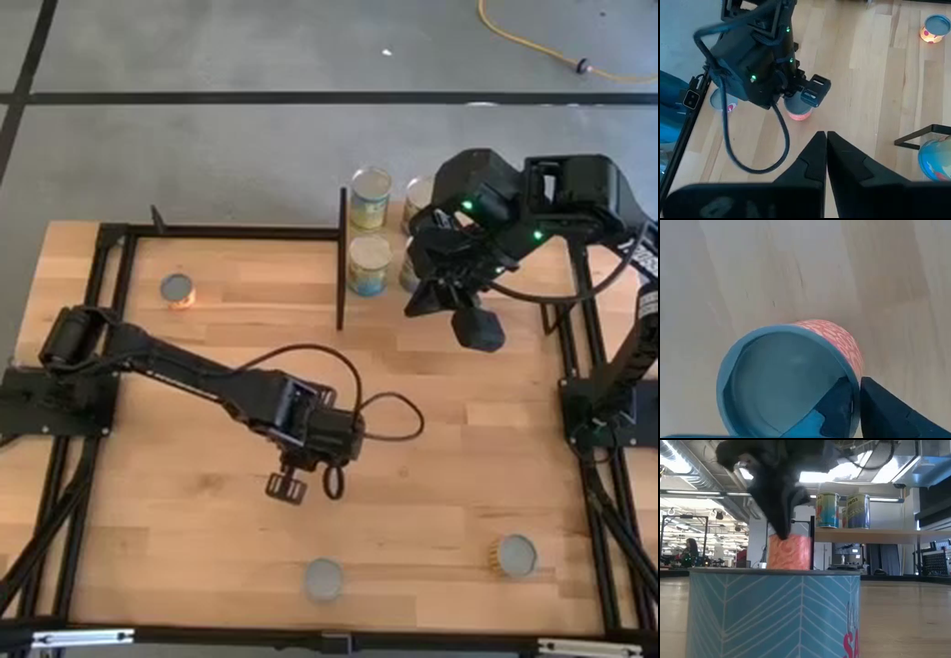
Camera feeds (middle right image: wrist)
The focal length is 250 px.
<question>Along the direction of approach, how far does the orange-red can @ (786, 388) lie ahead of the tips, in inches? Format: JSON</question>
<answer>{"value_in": 0.6}</answer>
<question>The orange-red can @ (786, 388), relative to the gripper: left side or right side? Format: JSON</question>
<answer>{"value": "left"}</answer>
